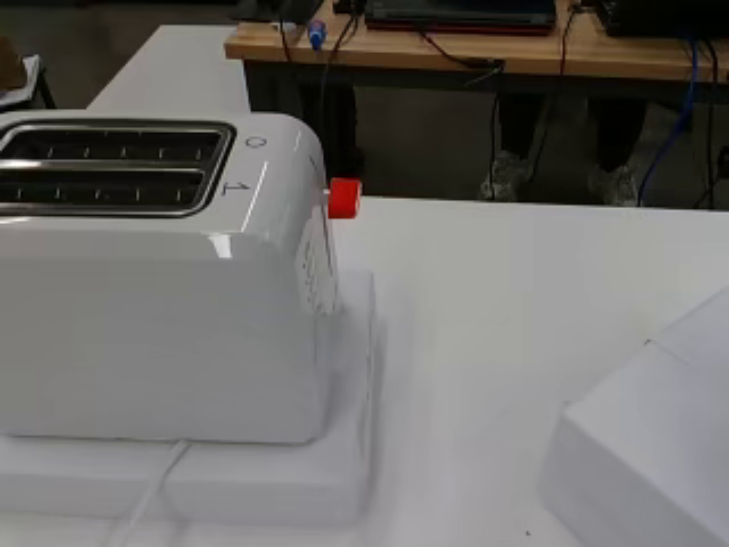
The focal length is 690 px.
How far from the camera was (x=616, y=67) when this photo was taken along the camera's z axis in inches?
43.18

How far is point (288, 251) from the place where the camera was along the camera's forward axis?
14.95 inches

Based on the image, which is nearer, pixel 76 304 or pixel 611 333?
pixel 76 304

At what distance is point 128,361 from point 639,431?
0.32 metres

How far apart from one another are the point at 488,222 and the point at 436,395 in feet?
0.80

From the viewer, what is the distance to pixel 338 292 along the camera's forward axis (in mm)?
570

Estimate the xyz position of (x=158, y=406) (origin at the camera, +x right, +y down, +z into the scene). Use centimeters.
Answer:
(-13.6, 8.7, 45.3)

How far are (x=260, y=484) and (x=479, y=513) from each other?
6.28 inches

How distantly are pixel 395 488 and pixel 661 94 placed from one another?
893mm

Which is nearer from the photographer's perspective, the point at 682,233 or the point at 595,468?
the point at 595,468

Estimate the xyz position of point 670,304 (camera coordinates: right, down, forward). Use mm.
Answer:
(283, 29, 650)

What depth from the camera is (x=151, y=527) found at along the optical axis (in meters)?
0.48

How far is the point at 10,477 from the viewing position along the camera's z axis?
1.551 ft

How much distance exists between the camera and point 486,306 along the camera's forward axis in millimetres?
660

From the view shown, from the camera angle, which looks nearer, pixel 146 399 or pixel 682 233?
pixel 146 399

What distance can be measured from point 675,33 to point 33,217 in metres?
1.08

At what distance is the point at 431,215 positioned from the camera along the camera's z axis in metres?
0.77

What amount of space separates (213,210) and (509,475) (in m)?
0.30

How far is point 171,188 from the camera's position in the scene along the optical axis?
0.41 meters

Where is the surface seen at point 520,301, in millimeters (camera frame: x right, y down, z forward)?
(146, 27, 663)

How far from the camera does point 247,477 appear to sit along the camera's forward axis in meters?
0.47
